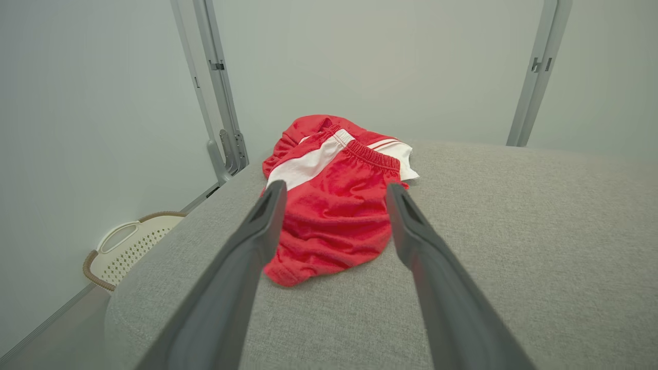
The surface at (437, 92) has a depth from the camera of 73 cm.
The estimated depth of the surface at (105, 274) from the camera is 56 cm.
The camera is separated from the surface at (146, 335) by 22 cm.
